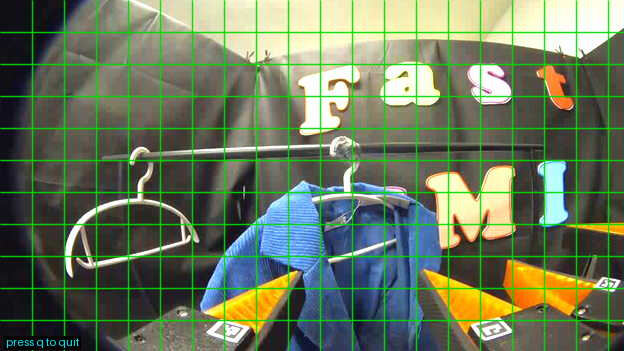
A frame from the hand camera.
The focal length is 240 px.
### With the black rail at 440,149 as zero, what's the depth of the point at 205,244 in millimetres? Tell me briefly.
Close to 411 mm.

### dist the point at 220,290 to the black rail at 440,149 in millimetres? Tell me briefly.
Somewhere around 349 mm.

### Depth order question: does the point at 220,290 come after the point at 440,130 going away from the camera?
no

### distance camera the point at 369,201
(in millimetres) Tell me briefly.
329 mm.

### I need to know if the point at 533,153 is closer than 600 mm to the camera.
yes

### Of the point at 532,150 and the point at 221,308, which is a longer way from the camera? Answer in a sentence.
The point at 532,150 is deeper.

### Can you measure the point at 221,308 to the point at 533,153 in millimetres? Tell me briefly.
About 577 mm.

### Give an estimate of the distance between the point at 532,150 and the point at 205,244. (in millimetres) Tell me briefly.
989 mm or so.

